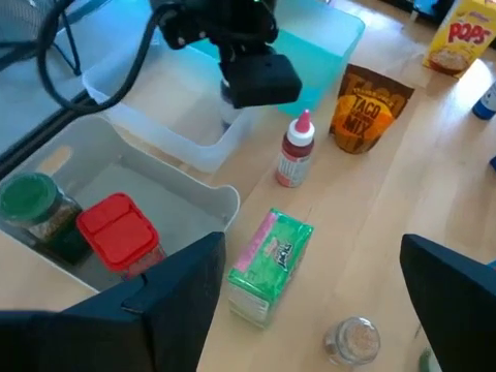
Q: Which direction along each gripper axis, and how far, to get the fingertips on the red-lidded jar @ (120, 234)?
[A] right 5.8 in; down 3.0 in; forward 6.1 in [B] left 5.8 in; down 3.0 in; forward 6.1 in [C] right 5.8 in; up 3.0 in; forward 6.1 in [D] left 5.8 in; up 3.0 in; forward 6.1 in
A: B
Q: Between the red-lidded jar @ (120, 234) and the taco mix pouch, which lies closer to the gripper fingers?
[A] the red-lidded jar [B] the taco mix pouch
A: A
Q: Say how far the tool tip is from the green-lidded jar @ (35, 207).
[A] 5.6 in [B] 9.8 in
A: B
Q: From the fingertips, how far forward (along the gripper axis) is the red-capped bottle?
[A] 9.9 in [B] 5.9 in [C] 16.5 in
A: A
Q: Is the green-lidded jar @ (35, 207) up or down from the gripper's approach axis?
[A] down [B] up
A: A
